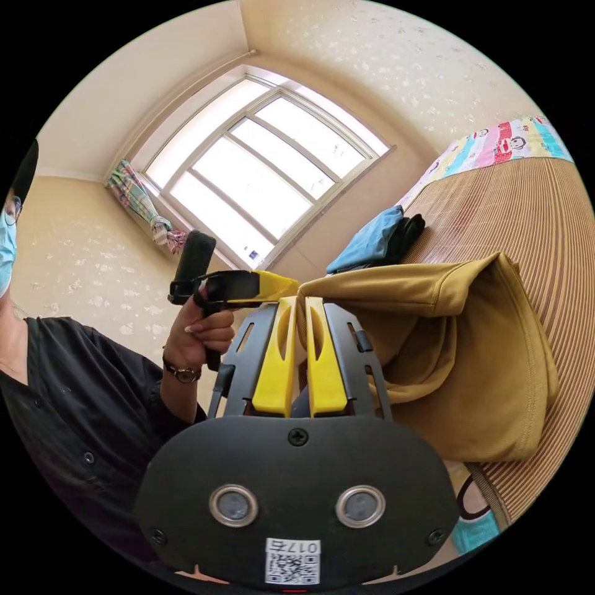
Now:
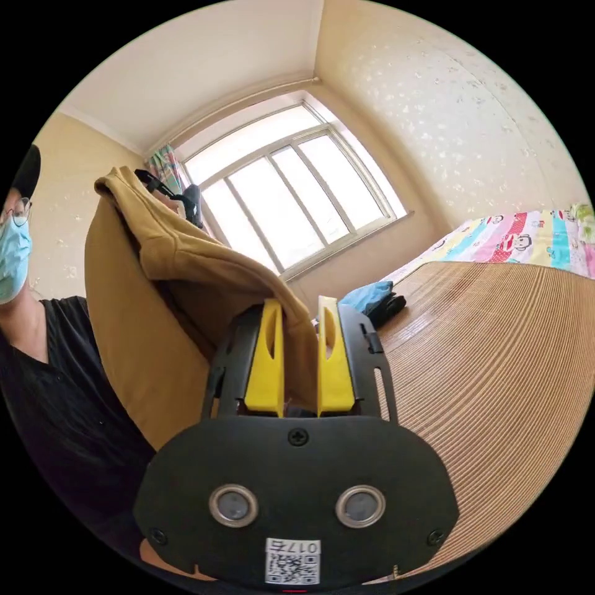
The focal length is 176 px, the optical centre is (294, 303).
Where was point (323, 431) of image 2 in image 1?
on the gripper
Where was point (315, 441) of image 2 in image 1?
on the gripper
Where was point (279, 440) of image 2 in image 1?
on the gripper
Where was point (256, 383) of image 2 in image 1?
moved
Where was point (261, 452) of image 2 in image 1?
on the gripper
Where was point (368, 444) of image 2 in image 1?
on the gripper
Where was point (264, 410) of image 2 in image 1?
on the gripper
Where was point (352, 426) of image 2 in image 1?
on the gripper
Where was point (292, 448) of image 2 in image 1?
on the gripper
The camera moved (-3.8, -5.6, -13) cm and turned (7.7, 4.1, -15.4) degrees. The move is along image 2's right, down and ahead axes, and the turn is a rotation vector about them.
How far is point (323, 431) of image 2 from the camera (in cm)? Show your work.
In image 1: it moves with the camera, so can't triangulate
Depth by eye ≈ 4.5 cm
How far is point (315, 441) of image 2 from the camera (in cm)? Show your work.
In image 1: it moves with the camera, so can't triangulate
Depth by eye ≈ 4.3 cm
